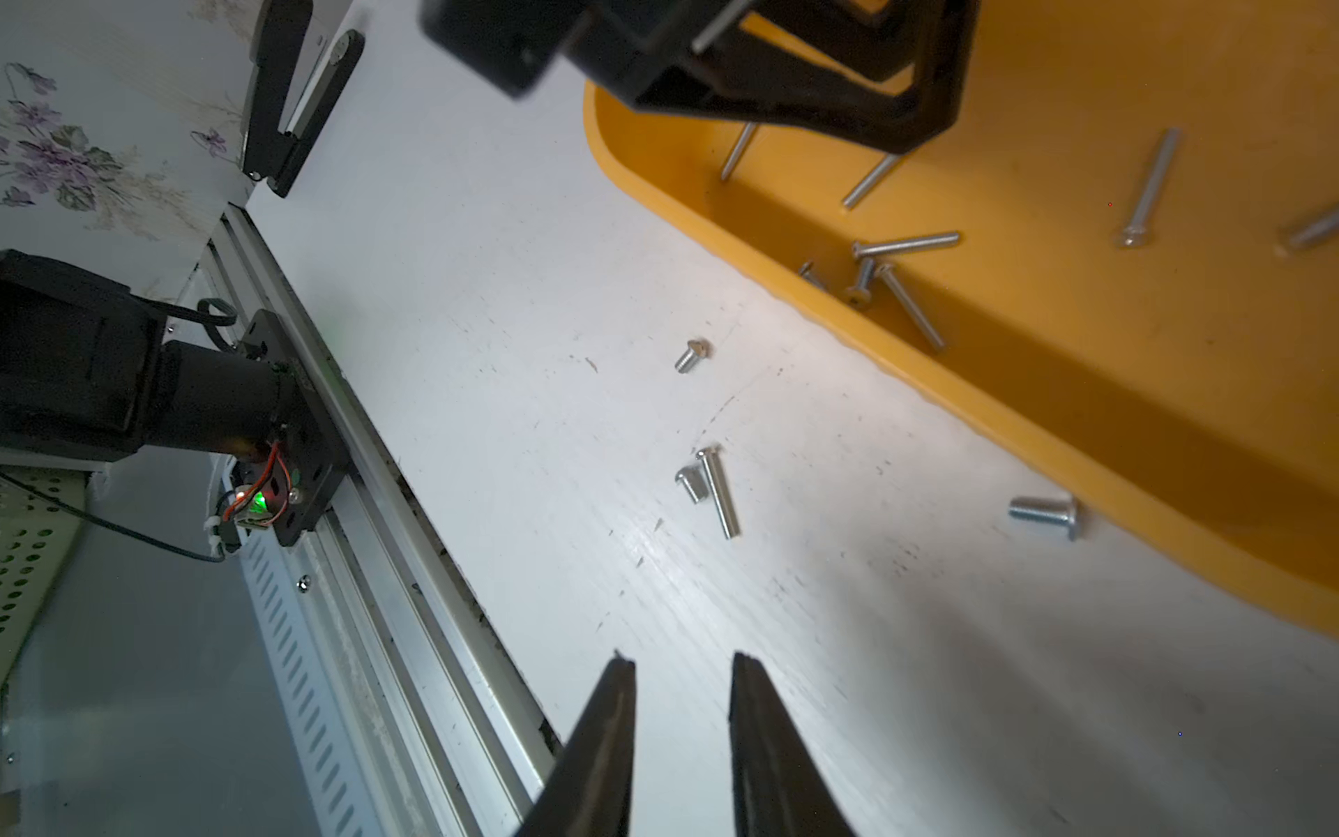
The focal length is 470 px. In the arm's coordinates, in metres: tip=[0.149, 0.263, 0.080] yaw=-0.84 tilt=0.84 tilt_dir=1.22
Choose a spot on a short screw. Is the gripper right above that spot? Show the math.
Short screw: at (691, 356)
Where the gripper would land: (776, 630)
Gap right in the picture ≈ -0.029 m
Gap up in the picture ≈ 0.095 m
Picture right, in the arm's axes = (cos(yaw), sin(yaw)) = (cos(-0.84), sin(-0.84)) = (0.667, -0.745)
Picture up, in the arm's axes = (-sin(yaw), cos(yaw)) = (0.745, 0.667)
Move = gap right * picture right + gap up * picture up = -0.029 * (0.667, -0.745) + 0.095 * (0.745, 0.667) = (0.051, 0.085) m
New position = tip + move = (0.149, 0.263) + (0.051, 0.085) = (0.200, 0.348) m
Distance to move = sqrt(0.051^2 + 0.085^2) = 0.099 m
Lined up (within 0.02 m)? 0.099 >= 0.02, so no
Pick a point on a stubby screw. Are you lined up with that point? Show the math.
Stubby screw: at (1047, 515)
Where the gripper would land: (776, 630)
Gap right in the picture ≈ 0.078 m
Gap up in the picture ≈ 0.035 m
Picture right, in the arm's axes = (cos(yaw), sin(yaw)) = (cos(-0.84), sin(-0.84)) = (0.667, -0.745)
Picture up, in the arm's axes = (-sin(yaw), cos(yaw)) = (0.745, 0.667)
Move = gap right * picture right + gap up * picture up = 0.078 * (0.667, -0.745) + 0.035 * (0.745, 0.667) = (0.078, -0.035) m
New position = tip + move = (0.149, 0.263) + (0.078, -0.035) = (0.227, 0.228) m
Distance to move = sqrt(0.078^2 + (-0.035)^2) = 0.085 m
Lined up (within 0.02 m)? 0.085 >= 0.02, so no
